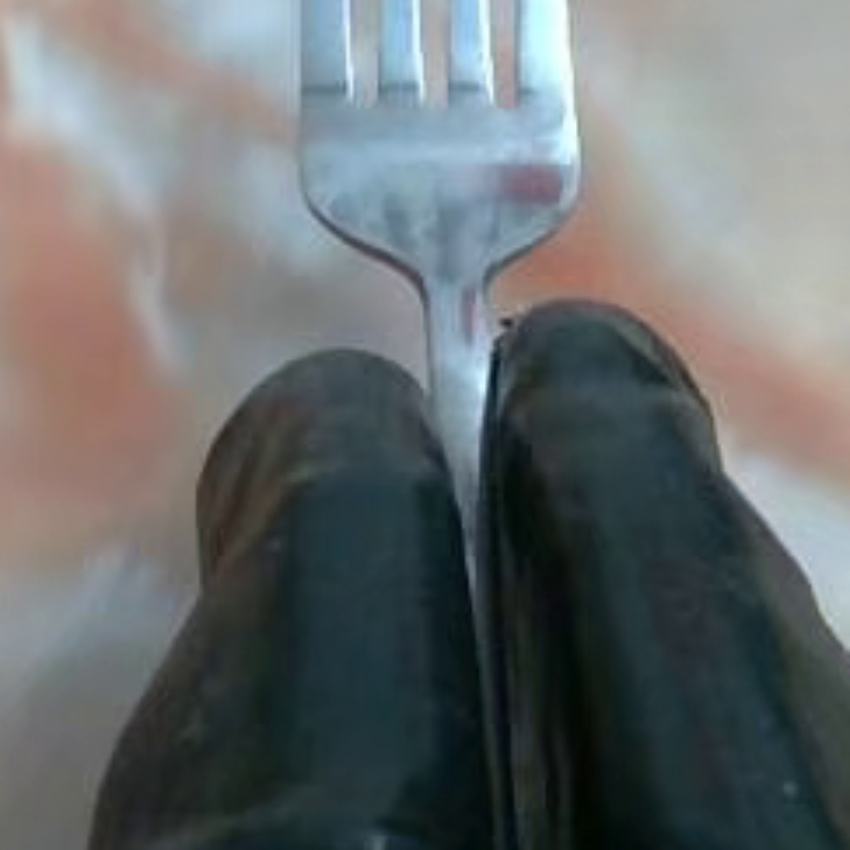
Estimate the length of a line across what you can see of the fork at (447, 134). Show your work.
True span ≈ 2.5 cm
Opposite edges: (299, 134), (575, 134)
Span in pixels = 575 - 299 = 276 px
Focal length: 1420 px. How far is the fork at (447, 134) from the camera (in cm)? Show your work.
Depth = focal length * true span / span in pixels = 1420 * 2.5 / 276 = 12.9 cm
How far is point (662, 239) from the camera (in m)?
0.159
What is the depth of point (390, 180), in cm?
12.4
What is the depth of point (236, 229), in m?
0.161
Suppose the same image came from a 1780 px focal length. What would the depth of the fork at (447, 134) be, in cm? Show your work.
Depth = focal length * true span / span in pixels = 1780 * 2.5 / 276 = 16.1 cm
